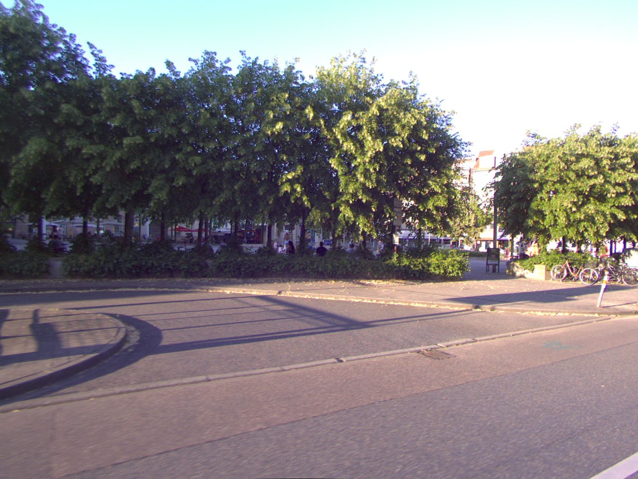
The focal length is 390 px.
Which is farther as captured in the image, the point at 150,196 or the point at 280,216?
the point at 280,216

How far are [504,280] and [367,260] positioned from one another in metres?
5.38

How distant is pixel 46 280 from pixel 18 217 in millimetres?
5458

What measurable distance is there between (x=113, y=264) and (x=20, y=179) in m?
3.50

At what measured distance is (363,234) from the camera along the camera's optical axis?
51.3 ft

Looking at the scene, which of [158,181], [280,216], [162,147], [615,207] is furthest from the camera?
[615,207]

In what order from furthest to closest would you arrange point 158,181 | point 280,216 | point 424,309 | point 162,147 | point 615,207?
point 615,207
point 162,147
point 280,216
point 158,181
point 424,309

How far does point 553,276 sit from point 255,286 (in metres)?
14.0

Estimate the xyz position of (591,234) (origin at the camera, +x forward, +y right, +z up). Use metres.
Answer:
(17.94, 12.07, 0.22)

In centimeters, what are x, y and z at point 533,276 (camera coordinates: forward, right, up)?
(1785, 951, -155)

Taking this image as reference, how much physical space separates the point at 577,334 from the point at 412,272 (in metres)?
8.73

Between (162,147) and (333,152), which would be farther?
(162,147)

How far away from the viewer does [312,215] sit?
13.7 meters

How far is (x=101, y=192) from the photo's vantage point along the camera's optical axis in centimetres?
1179

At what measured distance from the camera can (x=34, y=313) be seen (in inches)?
263

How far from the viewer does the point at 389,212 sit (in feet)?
50.1

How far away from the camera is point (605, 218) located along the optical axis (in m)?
19.5

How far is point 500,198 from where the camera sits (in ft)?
65.5

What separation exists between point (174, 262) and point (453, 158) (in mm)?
12141

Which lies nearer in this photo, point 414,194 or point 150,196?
point 150,196

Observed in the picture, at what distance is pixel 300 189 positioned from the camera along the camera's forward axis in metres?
13.6

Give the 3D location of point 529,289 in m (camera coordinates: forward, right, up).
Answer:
(13.11, 6.86, -1.58)

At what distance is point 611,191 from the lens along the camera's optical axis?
1847 centimetres
